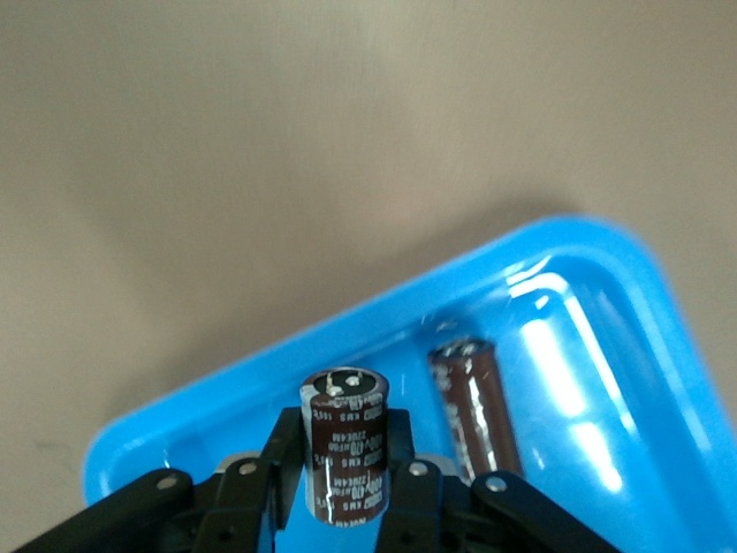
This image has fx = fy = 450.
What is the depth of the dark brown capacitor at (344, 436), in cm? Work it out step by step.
Actual size ≈ 5.2 cm
Endpoints: (344, 368), (345, 525)
Size in pixels = sqrt((345 - 344)^2 + (525 - 368)^2) = 157 px
Distance = focal length * actual size / size in pixels = 450 * 5.2 / 157 = 14.9 cm
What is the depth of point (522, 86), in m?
0.19
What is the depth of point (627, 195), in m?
0.19
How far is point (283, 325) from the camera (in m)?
0.21
